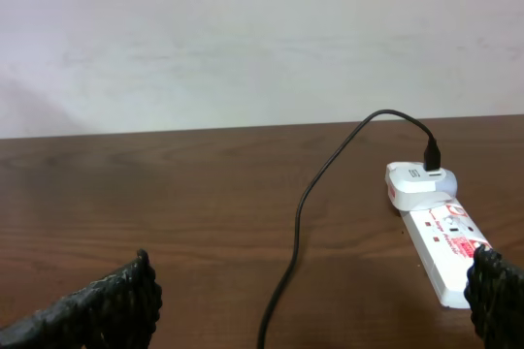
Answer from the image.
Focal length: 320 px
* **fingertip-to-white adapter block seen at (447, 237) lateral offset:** 132 mm right
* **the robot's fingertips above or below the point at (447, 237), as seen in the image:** below
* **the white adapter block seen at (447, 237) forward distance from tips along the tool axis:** 175 mm
